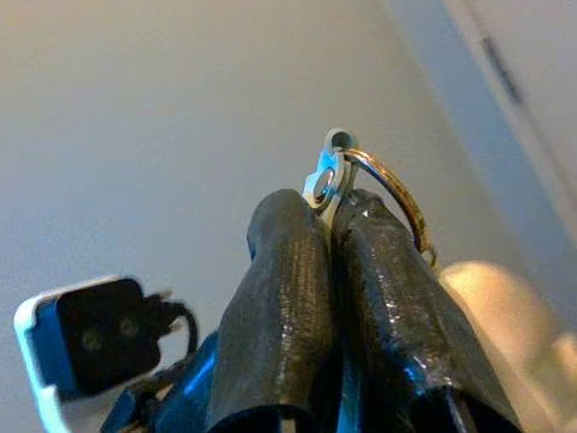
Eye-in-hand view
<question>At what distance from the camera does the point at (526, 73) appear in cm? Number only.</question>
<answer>74.4</answer>
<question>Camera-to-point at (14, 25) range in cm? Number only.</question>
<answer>54.4</answer>
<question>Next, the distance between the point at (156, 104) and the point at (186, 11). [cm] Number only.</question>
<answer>15.1</answer>
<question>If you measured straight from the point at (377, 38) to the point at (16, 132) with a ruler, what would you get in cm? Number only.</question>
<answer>56.0</answer>
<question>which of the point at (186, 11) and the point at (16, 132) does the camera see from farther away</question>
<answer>point at (186, 11)</answer>
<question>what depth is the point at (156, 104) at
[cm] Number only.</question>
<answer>59.2</answer>
